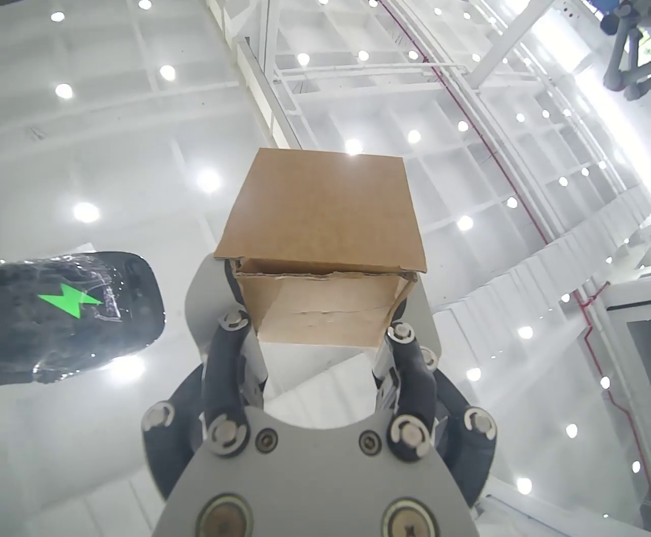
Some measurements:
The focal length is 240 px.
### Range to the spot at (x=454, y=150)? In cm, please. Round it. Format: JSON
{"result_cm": 875}

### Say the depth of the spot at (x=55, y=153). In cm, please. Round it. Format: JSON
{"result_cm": 559}

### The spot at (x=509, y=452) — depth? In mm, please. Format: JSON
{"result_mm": 5826}

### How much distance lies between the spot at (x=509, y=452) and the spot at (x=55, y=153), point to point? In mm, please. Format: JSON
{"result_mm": 13961}

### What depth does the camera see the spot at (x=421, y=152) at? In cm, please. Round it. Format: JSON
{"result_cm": 824}

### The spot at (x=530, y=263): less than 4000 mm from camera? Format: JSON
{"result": false}

